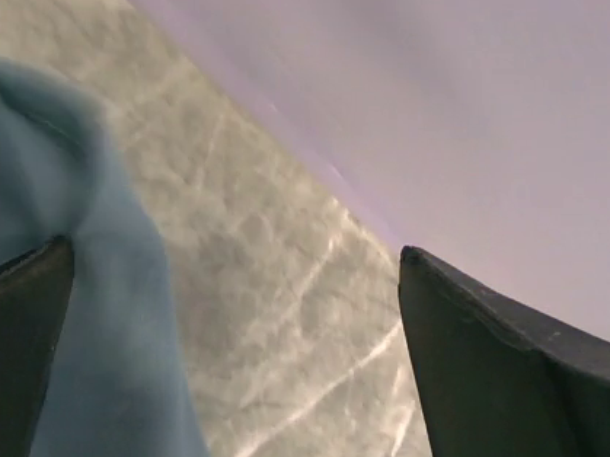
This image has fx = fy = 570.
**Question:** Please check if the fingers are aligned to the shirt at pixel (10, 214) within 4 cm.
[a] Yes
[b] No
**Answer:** b

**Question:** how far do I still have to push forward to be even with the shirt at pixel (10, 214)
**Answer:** 0.023 m

